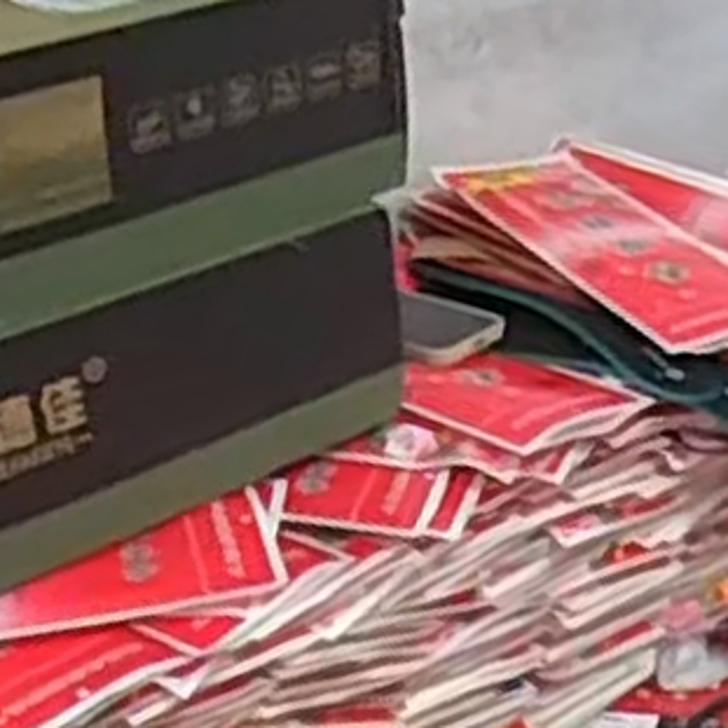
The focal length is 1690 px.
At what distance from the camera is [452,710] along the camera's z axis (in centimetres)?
97.1

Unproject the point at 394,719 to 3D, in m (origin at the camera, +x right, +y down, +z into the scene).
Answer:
(0.017, 0.199, 0.938)

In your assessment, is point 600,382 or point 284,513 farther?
point 600,382

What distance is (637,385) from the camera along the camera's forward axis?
3.295 feet

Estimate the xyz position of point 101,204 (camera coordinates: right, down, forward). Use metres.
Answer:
(-0.122, -0.074, 0.786)

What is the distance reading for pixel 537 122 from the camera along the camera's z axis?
4.328 ft

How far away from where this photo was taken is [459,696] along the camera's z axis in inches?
38.26

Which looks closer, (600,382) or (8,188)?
(8,188)

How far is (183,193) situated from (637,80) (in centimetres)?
71.2

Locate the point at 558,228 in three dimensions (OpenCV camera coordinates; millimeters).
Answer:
(132, -92, 1148)

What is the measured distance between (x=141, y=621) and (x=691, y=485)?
0.405 m

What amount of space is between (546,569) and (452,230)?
303 millimetres

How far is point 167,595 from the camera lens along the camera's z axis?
2.697ft

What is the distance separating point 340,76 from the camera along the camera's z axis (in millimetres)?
869

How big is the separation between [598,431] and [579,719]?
0.209 metres

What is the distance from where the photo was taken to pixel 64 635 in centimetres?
80.1

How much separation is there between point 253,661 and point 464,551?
0.510ft

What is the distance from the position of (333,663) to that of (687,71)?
79.7cm

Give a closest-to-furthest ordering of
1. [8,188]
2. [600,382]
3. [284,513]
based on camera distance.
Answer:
1. [8,188]
2. [284,513]
3. [600,382]

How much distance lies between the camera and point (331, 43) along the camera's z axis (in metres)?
0.856

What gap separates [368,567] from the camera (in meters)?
0.880

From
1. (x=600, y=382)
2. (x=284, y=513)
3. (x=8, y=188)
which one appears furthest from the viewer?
(x=600, y=382)
